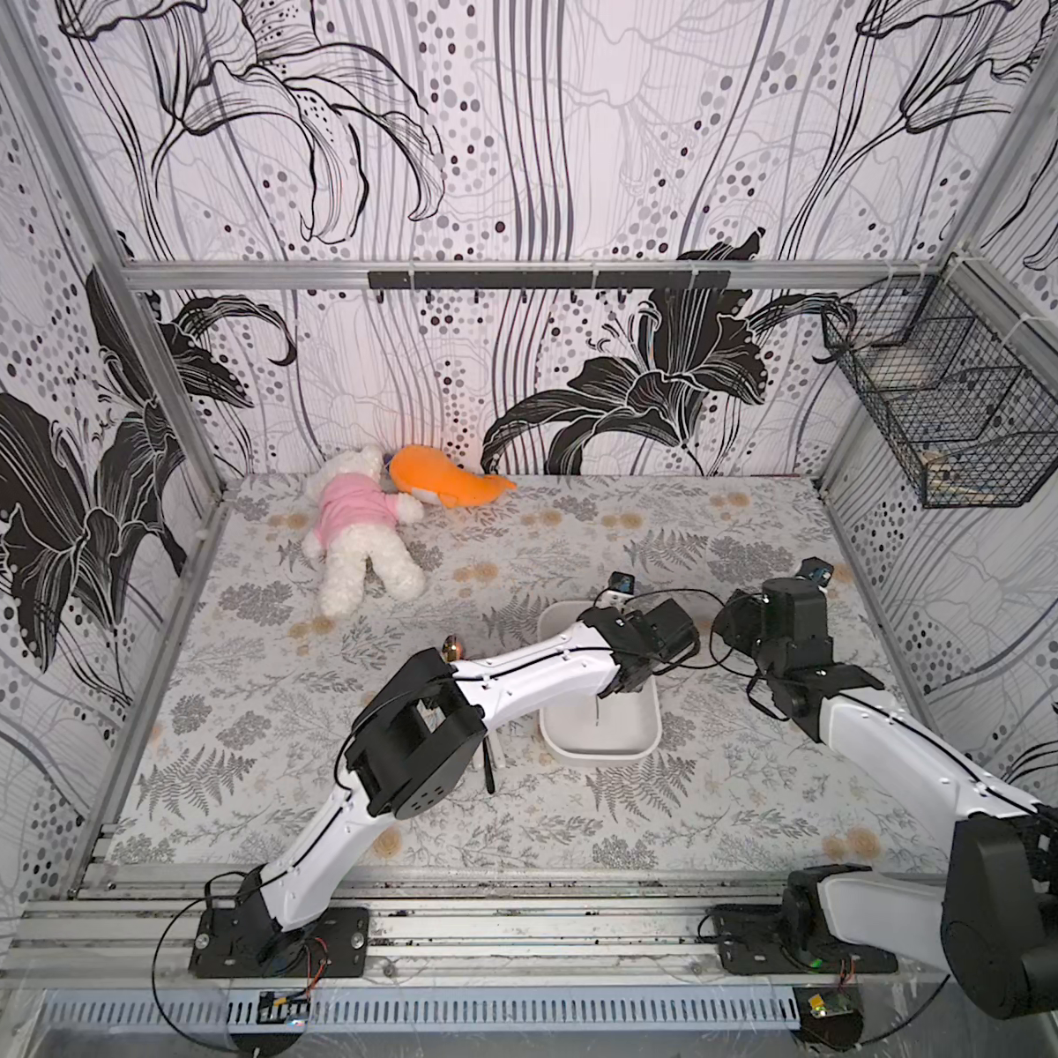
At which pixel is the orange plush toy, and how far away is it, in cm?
(423, 470), 116.9 cm
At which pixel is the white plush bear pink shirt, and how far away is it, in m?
(356, 523), 1.047 m
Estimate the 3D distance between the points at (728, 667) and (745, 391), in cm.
61.9
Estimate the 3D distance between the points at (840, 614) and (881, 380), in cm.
37.1
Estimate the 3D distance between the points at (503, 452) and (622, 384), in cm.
25.5
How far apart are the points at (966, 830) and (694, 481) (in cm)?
87.3
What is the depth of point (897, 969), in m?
0.724
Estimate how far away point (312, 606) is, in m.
1.062
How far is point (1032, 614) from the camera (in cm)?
81.1
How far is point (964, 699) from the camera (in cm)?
92.6
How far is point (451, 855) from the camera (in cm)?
82.0
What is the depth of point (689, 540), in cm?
115.4
